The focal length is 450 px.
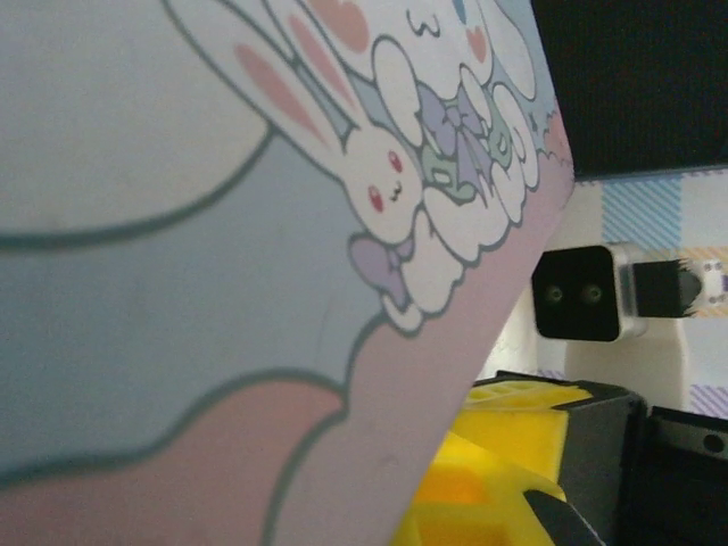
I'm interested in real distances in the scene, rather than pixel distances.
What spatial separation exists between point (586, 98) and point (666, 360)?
1.113 ft

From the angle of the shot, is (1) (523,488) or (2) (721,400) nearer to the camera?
(1) (523,488)

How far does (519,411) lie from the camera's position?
0.450 feet

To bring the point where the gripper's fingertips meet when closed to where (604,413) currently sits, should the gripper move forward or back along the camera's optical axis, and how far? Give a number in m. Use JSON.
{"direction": "forward", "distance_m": 0.052}

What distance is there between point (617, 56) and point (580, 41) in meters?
0.036

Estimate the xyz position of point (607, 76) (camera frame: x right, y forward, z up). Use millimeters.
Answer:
(236, 416, 186)

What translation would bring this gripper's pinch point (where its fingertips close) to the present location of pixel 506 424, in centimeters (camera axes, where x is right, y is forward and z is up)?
(4.5, 4.3, -1.1)

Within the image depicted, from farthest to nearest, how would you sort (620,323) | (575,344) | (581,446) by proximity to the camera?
(575,344) → (620,323) → (581,446)

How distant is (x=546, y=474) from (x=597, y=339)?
0.078 meters

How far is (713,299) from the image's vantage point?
0.591 ft

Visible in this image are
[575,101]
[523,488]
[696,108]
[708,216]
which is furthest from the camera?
[708,216]

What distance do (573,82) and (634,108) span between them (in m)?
0.061

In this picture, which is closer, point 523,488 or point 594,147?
point 523,488

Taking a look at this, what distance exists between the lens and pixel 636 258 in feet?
0.601

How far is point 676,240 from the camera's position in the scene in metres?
0.565

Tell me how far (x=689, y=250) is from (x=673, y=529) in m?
0.532

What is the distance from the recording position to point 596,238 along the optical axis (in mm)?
613

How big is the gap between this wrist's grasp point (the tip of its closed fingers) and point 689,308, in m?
0.153

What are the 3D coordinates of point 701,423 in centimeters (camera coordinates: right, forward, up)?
(12.4, 15.9, -5.4)

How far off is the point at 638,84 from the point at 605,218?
0.238m

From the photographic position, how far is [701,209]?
548 mm

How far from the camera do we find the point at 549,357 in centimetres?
64.4

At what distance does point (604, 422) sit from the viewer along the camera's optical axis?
144 millimetres

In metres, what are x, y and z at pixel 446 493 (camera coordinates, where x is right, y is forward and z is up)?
(0.014, 0.068, -0.034)

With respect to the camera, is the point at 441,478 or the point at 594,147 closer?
the point at 441,478

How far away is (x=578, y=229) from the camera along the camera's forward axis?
2.050ft

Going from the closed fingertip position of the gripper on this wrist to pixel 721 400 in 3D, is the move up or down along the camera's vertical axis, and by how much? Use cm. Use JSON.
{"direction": "down", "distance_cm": 12.3}
